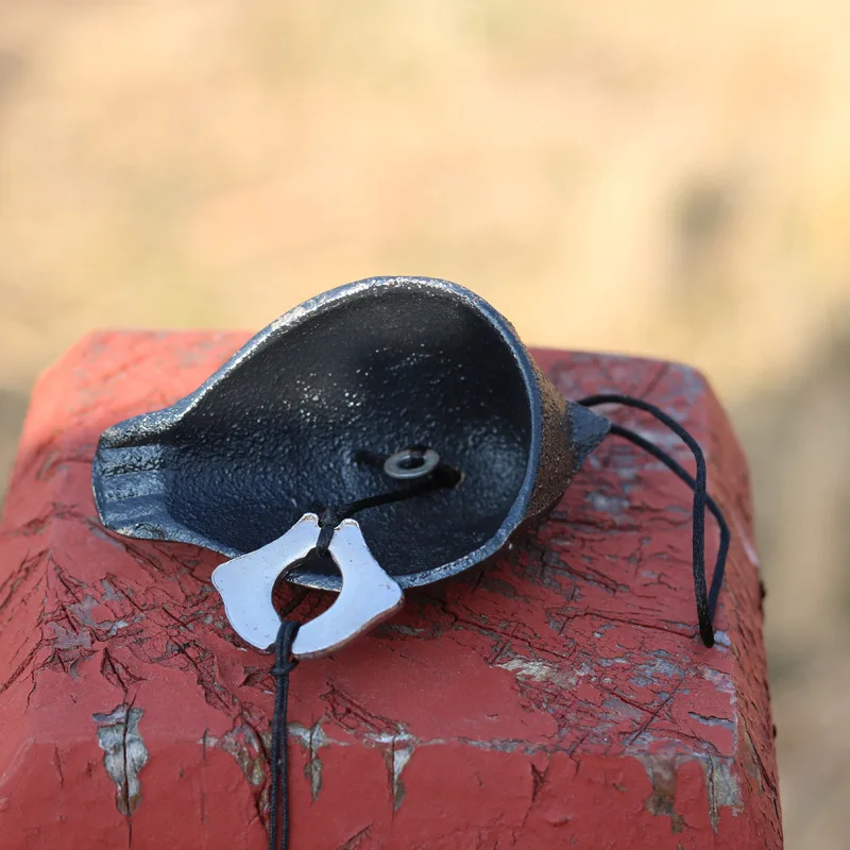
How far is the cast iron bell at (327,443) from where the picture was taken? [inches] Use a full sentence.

The depth of the cast iron bell at (327,443) is 10.7 in.

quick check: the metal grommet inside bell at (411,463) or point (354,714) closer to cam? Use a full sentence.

In the comparison between the metal grommet inside bell at (411,463) and point (354,714), the closer to the camera is point (354,714).

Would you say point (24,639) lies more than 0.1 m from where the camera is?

yes

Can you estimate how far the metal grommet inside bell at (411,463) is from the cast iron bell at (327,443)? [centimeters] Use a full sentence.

The distance from the cast iron bell at (327,443) to the metal grommet inside bell at (411,463) is 1.4 cm.

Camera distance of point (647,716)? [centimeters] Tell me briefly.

The distance between the lens and point (647,716) is 23.4 cm.

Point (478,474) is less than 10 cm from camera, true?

no

